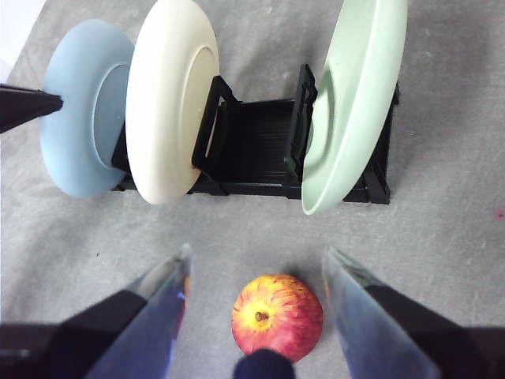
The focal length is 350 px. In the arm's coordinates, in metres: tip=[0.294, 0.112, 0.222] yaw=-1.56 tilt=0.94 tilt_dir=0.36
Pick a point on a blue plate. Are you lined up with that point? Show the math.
Blue plate: pixel (88, 69)
Going straight down, the gripper lands at: (359, 325)
Error right in the picture ~ -0.201 m
Error up in the picture ~ 0.222 m
Picture right, in the arm's axes = (cos(yaw), sin(yaw)) = (cos(-1.56), sin(-1.56)) = (0.011, -1.000)
Picture up, in the arm's axes = (-sin(yaw), cos(yaw)) = (1.000, 0.011)
Move = error right * picture right + error up * picture up = -0.201 * (0.011, -1.000) + 0.222 * (1.000, 0.011) = (0.220, 0.203) m
Goal = tip + move = (0.294, 0.112) + (0.220, 0.203) = (0.514, 0.315) m
Length of the move = sqrt(0.220**2 + 0.203**2) = 0.299 m
Lined up (within 0.02 m)? 0.299 >= 0.02, so no
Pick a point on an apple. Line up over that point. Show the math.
Apple: pixel (276, 313)
Going straight down, the gripper lands at: (359, 325)
Error right in the picture ~ -0.050 m
Error up in the picture ~ 0.004 m
Picture right, in the arm's axes = (cos(yaw), sin(yaw)) = (cos(-1.56), sin(-1.56)) = (0.011, -1.000)
Picture up, in the arm's axes = (-sin(yaw), cos(yaw)) = (1.000, 0.011)
Move = error right * picture right + error up * picture up = -0.050 * (0.011, -1.000) + 0.004 * (1.000, 0.011) = (0.003, 0.050) m
Goal = tip + move = (0.294, 0.112) + (0.003, 0.050) = (0.297, 0.162) m
Length of the move = sqrt(0.003**2 + 0.050**2) = 0.050 m
Lined up already (within 0.02 m)? 0.050 >= 0.02, so no
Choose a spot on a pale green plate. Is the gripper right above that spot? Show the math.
Pale green plate: pixel (364, 61)
Going straight down, the gripper lands at: (359, 325)
Error right in the picture ~ 0.048 m
Error up in the picture ~ 0.106 m
Picture right, in the arm's axes = (cos(yaw), sin(yaw)) = (cos(-1.56), sin(-1.56)) = (0.011, -1.000)
Picture up, in the arm's axes = (-sin(yaw), cos(yaw)) = (1.000, 0.011)
Move = error right * picture right + error up * picture up = 0.048 * (0.011, -1.000) + 0.106 * (1.000, 0.011) = (0.107, -0.047) m
Goal = tip + move = (0.294, 0.112) + (0.107, -0.047) = (0.401, 0.065) m
Length of the move = sqrt(0.107**2 + (-0.047)**2) = 0.117 m
Lined up (within 0.02 m)? 0.117 >= 0.02, so no
